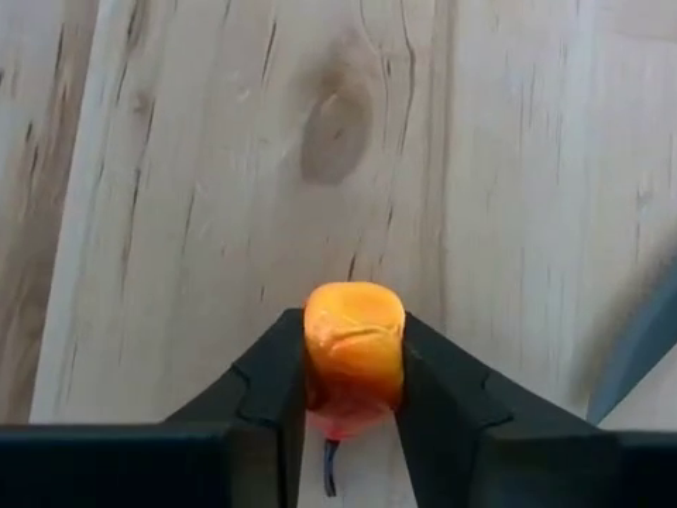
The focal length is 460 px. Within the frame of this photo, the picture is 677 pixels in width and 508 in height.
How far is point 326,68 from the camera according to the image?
118 millimetres

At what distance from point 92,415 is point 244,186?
0.07 metres

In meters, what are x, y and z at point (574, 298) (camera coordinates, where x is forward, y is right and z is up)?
(0.120, 0.060, -0.011)

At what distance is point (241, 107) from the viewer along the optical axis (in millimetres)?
115

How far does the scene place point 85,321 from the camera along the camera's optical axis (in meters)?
0.11

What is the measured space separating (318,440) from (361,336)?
0.04 m

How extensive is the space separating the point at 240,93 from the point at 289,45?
0.02m

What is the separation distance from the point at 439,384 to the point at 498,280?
0.05 meters

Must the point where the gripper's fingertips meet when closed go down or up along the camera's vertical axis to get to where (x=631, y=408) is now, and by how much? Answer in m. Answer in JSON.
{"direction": "down", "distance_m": 0.019}

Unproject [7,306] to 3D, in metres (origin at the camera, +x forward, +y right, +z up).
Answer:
(0.104, -0.080, -0.013)

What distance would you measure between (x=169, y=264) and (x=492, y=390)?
0.08 m

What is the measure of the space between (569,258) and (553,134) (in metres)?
0.03

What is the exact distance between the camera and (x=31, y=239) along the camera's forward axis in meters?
0.11

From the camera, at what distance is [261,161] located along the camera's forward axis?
0.11 metres

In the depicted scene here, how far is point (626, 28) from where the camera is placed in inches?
5.08

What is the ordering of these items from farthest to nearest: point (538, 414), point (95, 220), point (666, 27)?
1. point (666, 27)
2. point (95, 220)
3. point (538, 414)

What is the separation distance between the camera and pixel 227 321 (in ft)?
0.36

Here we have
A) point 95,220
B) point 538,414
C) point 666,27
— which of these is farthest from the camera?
point 666,27

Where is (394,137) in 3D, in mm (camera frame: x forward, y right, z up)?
(119, 14, 30)

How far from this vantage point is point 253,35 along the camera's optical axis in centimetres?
11.7

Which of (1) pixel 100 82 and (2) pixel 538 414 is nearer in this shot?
(2) pixel 538 414

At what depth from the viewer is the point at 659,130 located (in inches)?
5.01

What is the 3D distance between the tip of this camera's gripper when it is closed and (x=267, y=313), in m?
0.02

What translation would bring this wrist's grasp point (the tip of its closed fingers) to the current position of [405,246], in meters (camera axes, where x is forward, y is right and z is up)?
(0.007, 0.015, 0.022)

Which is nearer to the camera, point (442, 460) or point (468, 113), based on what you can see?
point (442, 460)

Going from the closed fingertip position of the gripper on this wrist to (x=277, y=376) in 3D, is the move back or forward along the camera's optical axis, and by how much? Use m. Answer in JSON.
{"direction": "back", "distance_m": 0.038}
